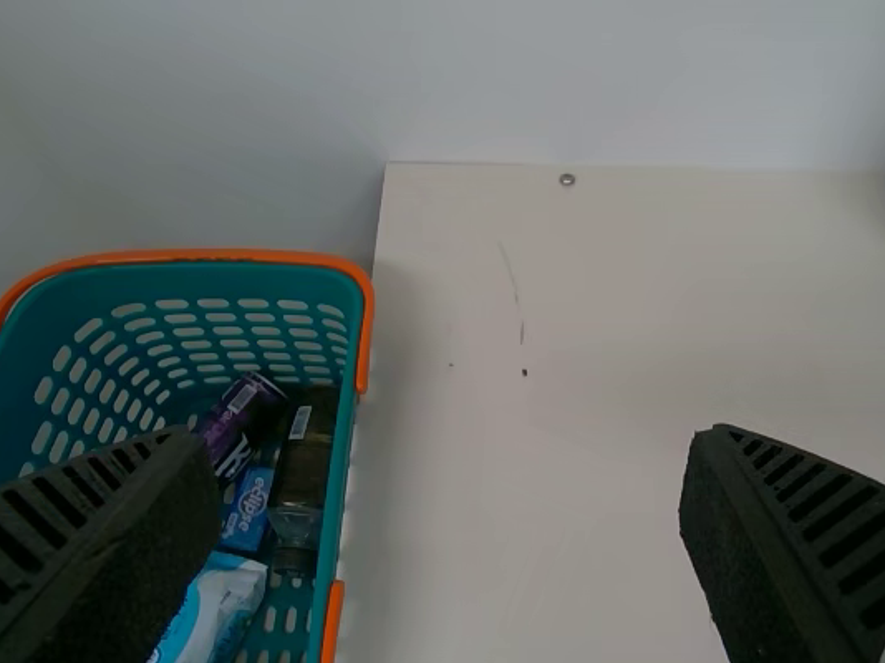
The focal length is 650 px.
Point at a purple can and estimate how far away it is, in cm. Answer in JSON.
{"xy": [251, 406], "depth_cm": 57.6}
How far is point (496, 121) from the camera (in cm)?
56.3
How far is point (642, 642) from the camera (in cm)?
41.3
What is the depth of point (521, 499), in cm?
45.8
